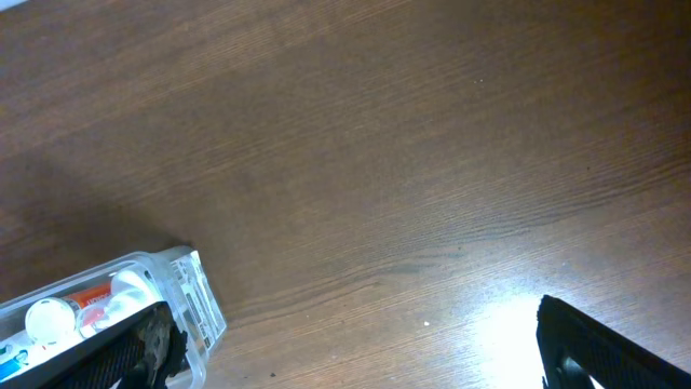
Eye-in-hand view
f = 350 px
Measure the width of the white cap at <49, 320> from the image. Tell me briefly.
I'd estimate 0.036 metres.
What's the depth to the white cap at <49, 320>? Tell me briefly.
The depth is 0.250 metres.
